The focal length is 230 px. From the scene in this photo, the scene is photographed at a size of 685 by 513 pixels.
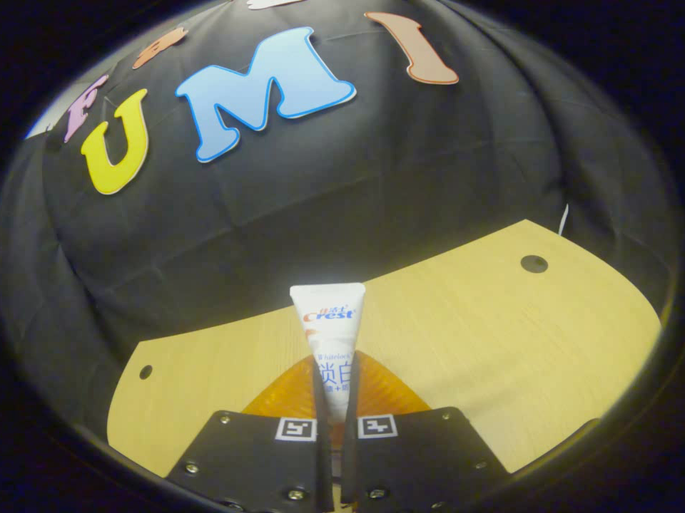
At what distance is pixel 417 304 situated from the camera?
0.355m

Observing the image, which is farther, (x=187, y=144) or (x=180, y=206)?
(x=180, y=206)

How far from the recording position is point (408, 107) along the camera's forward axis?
36.6 centimetres

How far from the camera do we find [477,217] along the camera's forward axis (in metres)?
0.503

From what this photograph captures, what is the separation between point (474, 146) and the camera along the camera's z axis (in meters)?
0.417

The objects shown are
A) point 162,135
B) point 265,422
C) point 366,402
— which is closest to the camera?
point 265,422

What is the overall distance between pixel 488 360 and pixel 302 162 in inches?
18.68

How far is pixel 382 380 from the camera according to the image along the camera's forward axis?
10.4cm

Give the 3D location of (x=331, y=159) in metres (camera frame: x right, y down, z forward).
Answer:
(-0.020, -0.212, 0.407)

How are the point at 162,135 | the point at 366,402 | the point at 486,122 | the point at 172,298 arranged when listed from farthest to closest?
1. the point at 172,298
2. the point at 486,122
3. the point at 162,135
4. the point at 366,402

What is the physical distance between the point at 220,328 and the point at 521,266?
0.639m

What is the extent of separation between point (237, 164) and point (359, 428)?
0.481 meters

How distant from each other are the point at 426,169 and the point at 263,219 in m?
0.363

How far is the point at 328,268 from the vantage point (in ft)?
1.692

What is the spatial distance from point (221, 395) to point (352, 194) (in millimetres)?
481

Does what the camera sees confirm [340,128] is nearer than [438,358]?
No

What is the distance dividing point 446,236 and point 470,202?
0.116m

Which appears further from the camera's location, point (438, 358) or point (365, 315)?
point (365, 315)

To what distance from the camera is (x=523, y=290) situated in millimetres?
288

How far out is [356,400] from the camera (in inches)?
3.36

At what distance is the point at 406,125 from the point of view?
0.386 m

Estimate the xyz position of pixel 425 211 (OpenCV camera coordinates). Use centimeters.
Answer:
(18.5, -11.5, 47.9)

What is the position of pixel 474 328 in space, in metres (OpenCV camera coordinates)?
(0.187, 0.113, 0.269)
